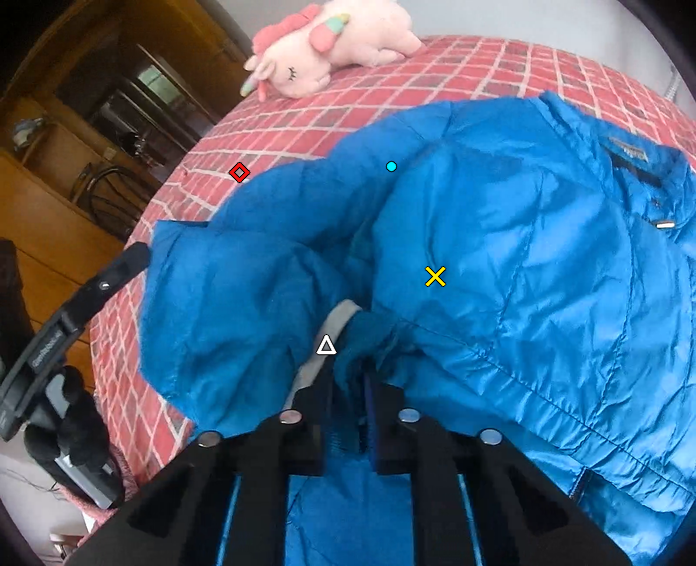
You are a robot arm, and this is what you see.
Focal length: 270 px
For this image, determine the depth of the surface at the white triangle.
12 cm
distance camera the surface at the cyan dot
17 cm
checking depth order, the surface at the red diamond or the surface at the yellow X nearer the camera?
the surface at the yellow X
